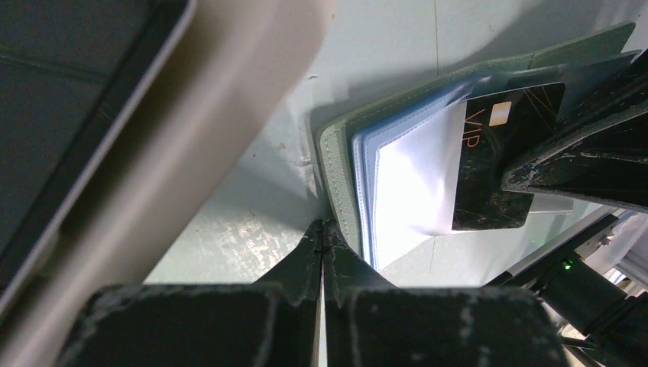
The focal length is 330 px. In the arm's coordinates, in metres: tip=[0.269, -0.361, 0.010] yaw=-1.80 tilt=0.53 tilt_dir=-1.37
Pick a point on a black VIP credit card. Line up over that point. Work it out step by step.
Black VIP credit card: pixel (511, 115)
Spot straight below the gripper: (321, 224)
Offset right in the image ~ 0.086 m
Offset up in the image ~ 0.042 m
Image right, in the arm's axes = (cos(yaw), sin(yaw)) = (cos(-1.80), sin(-1.80)) = (-0.227, -0.974)
Image up, in the arm's axes = (-sin(yaw), cos(yaw)) = (0.974, -0.227)
Move = offset right * image right + offset up * image up = 0.086 * (-0.227, -0.974) + 0.042 * (0.974, -0.227) = (0.021, -0.093) m
Target = tip + move = (0.269, -0.361) + (0.021, -0.093) = (0.290, -0.454) m
Distance to move = sqrt(0.021**2 + (-0.093)**2) = 0.095 m
Already lined up (within 0.02 m)? 0.095 >= 0.02, so no
